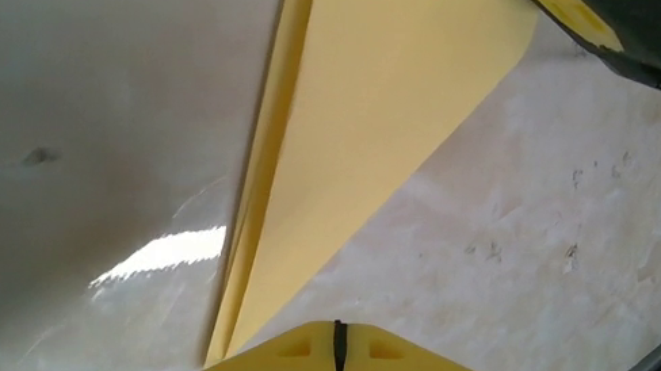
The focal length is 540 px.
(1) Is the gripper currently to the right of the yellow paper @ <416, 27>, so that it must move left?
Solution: no
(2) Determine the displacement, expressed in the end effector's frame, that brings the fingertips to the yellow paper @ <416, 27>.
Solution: right by 2.0 centimetres, then up by 4.1 centimetres, then forward by 7.2 centimetres
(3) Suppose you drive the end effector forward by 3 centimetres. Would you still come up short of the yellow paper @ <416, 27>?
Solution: yes
